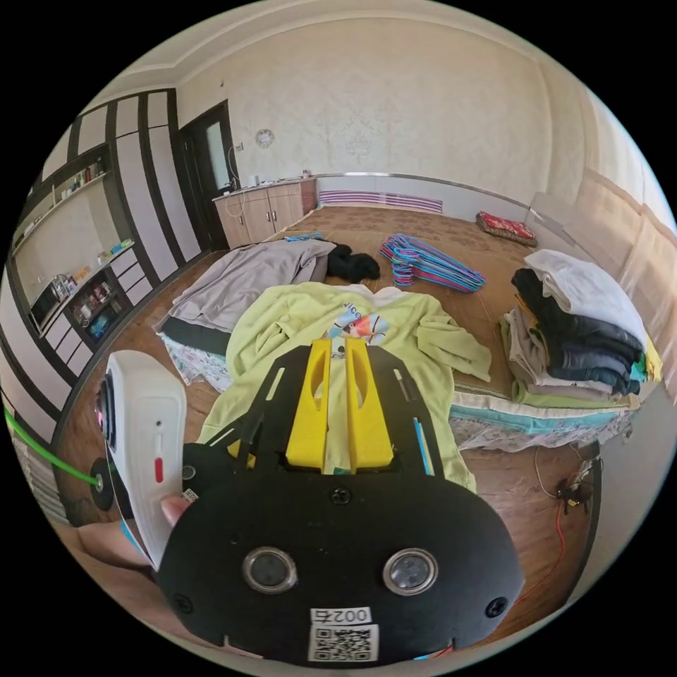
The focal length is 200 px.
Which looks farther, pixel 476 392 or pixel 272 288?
pixel 272 288

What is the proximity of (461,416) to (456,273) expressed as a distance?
590 millimetres

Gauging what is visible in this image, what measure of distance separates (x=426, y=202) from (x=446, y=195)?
282 millimetres

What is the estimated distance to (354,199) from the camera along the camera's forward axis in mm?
2238

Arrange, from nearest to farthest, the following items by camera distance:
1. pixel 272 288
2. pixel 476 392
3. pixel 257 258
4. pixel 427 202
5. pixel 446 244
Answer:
pixel 476 392
pixel 272 288
pixel 257 258
pixel 446 244
pixel 427 202

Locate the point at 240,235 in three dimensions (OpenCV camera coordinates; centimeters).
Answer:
(-151.4, -158.6, 249.8)

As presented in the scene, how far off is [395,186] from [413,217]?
624 millimetres

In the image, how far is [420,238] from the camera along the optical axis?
132.9cm

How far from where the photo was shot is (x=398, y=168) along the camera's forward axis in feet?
6.015

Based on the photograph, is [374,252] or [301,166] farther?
[301,166]

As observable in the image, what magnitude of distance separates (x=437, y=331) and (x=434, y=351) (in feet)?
0.200

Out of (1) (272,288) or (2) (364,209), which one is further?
(2) (364,209)

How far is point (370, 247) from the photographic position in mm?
1194

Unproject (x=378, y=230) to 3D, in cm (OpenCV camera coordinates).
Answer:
(31.2, -91.3, 147.0)

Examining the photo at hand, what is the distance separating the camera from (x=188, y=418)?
112.9 cm

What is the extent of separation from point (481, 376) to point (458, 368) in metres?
0.096

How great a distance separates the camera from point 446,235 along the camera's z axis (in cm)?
145.0

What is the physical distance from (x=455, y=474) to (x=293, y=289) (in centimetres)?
69.5

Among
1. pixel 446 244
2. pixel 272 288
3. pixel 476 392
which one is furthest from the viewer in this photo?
pixel 446 244

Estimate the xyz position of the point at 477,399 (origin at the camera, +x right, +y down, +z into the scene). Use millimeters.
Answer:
(393, 166, 471)

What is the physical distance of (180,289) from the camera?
2.433m

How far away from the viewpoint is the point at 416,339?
22.78 inches

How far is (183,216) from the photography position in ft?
8.252
